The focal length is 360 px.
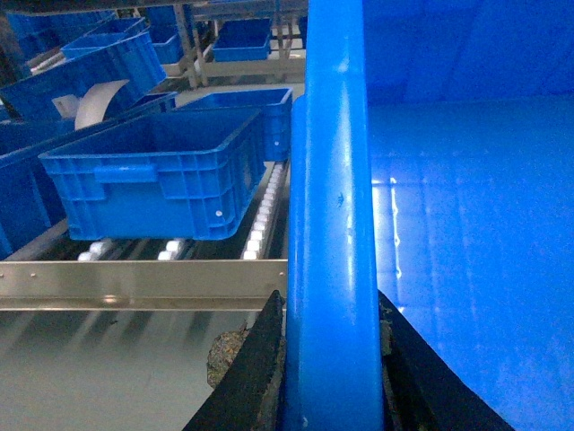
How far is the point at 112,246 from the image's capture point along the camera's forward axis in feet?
2.257

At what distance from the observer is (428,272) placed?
0.235 m

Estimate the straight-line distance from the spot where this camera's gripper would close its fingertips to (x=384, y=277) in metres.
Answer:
0.144

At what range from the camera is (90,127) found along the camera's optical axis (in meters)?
0.841

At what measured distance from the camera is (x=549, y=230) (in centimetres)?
24.1

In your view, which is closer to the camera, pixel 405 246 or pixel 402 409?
pixel 402 409

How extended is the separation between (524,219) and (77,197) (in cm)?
65.6

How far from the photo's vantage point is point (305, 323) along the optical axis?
0.244 feet

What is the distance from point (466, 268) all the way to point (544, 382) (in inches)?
2.98

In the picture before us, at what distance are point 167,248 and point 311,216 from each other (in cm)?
64.3

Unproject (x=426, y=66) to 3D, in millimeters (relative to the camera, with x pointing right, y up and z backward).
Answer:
(92, 110, -251)

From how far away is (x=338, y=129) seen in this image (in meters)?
0.092

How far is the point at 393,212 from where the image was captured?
0.254m

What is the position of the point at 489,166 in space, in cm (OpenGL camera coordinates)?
(14.0, 4.1, -25.9)

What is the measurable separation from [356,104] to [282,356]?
6.5cm

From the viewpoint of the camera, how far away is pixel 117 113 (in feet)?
3.383

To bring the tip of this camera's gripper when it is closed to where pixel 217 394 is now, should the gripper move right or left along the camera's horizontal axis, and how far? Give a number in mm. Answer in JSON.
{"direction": "left", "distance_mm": 23}

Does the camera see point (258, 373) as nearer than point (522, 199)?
Yes

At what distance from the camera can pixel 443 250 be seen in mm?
240

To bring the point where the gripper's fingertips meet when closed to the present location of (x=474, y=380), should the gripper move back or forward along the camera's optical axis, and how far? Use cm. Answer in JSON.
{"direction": "forward", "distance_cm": 10.5}

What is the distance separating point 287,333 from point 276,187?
848 mm

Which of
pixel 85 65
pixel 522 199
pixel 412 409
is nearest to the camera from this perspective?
pixel 412 409

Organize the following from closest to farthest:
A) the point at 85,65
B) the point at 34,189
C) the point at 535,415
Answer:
the point at 535,415 → the point at 34,189 → the point at 85,65

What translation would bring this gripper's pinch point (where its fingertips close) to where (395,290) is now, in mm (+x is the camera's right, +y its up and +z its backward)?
(55, -20, -129)

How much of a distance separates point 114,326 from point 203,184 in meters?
0.495

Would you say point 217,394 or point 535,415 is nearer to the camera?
point 217,394

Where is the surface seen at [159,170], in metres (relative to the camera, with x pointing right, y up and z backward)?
(-0.224, 0.088, -0.596)
